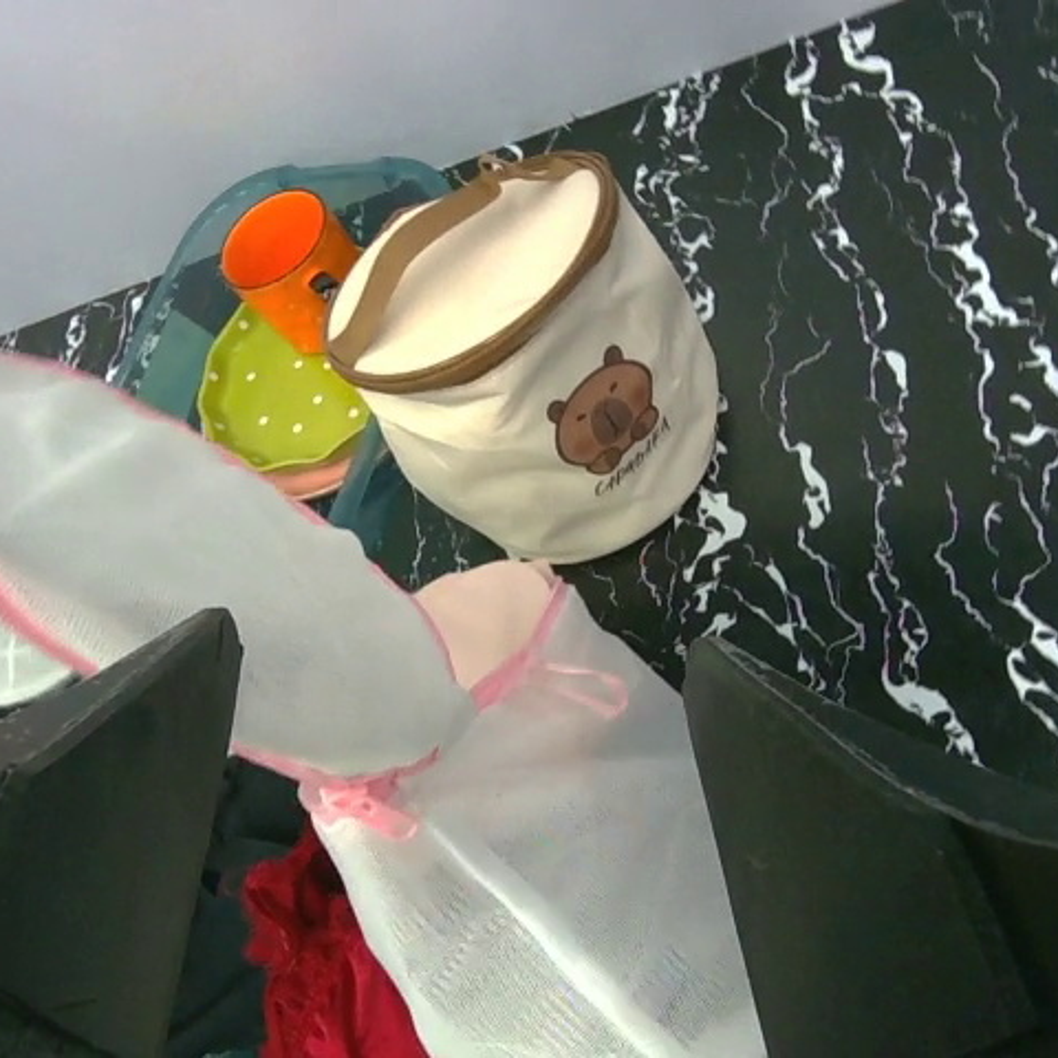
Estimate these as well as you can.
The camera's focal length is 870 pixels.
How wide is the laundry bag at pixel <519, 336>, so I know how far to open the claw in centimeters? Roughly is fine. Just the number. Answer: 18
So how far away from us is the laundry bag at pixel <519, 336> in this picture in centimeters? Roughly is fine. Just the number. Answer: 37
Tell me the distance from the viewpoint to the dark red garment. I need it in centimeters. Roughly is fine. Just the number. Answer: 41
